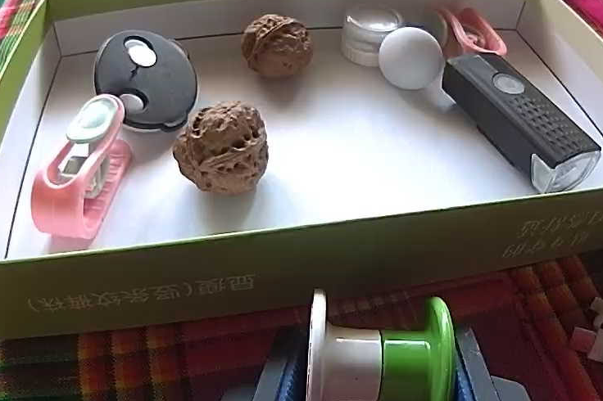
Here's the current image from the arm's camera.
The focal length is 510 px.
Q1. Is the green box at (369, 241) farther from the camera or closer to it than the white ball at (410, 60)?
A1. Closer.

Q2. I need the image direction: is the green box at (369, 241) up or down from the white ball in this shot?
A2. Down.

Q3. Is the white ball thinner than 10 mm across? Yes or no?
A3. No.

